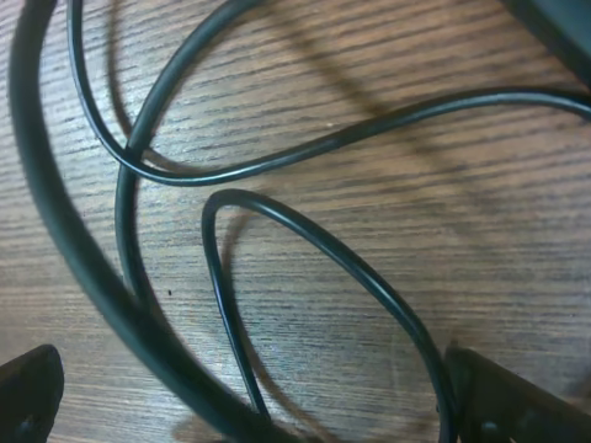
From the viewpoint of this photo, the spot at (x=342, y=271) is 10.4 centimeters away.
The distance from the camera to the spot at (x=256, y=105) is 9.8 centimeters.
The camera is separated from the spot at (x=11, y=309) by 14.1 centimeters.
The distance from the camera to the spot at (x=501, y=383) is 7.8 centimeters.
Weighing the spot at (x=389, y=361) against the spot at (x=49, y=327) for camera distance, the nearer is the spot at (x=389, y=361).
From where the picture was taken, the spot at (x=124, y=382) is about 13.4 centimeters away.
